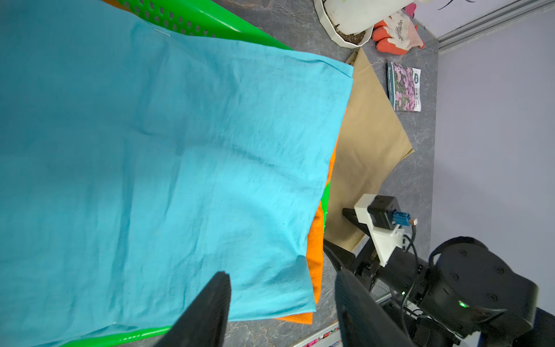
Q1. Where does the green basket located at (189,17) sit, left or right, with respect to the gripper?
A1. left

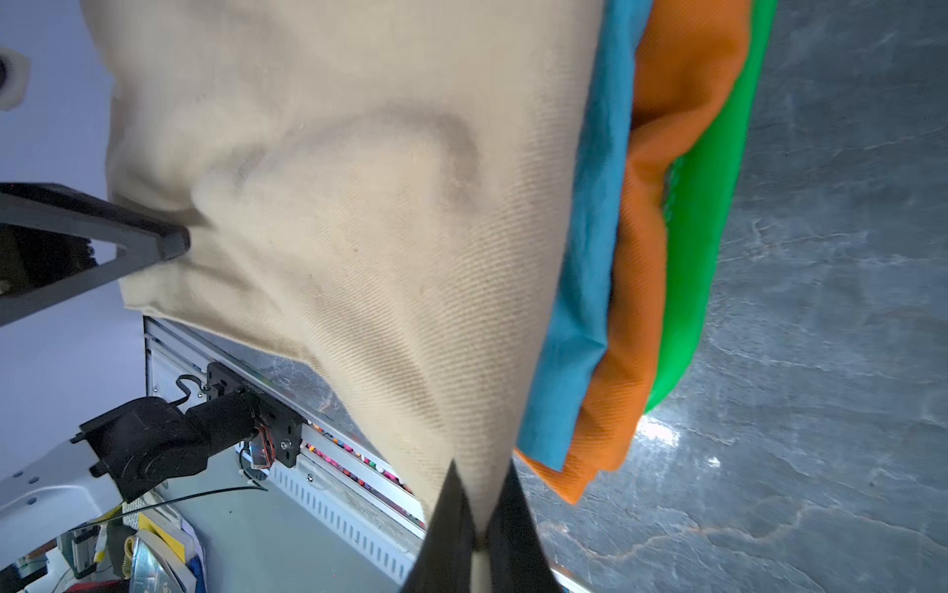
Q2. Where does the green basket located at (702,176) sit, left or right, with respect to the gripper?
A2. right

